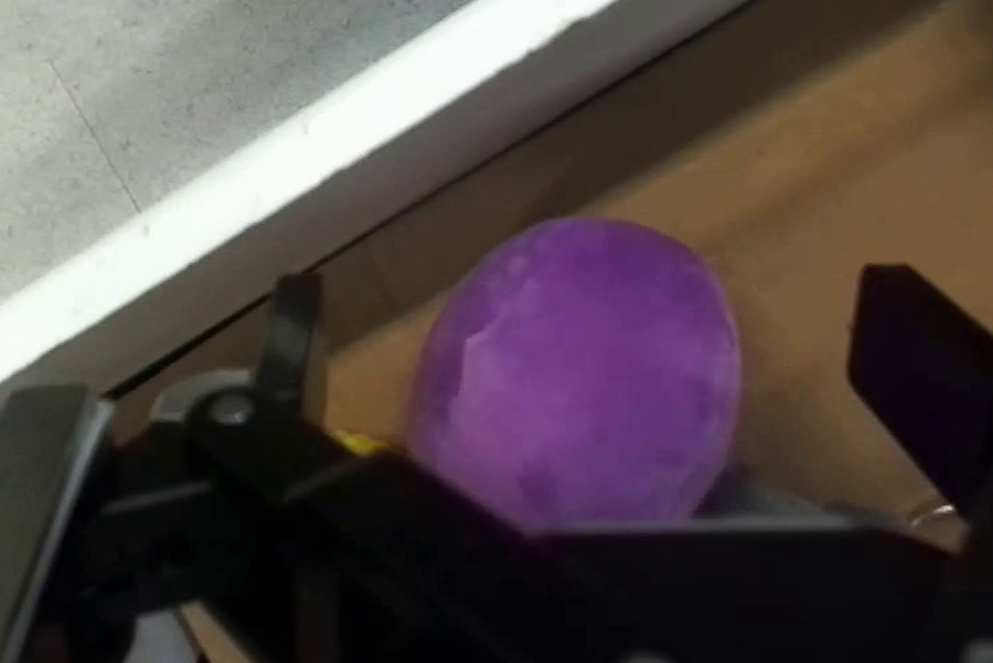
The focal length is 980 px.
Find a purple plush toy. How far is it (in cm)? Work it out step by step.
Pixel: (585, 370)
Opposite edges: (421, 351), (738, 402)
Apparent size = sqrt((738 - 421)^2 + (402 - 351)^2) = 321 px
Actual size: about 5.4 cm
Depth = focal length * actual size / apparent size = 980 * 5.4 / 321 = 16.5 cm
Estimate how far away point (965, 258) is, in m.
0.198
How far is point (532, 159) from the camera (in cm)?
21.8
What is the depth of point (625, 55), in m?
0.192
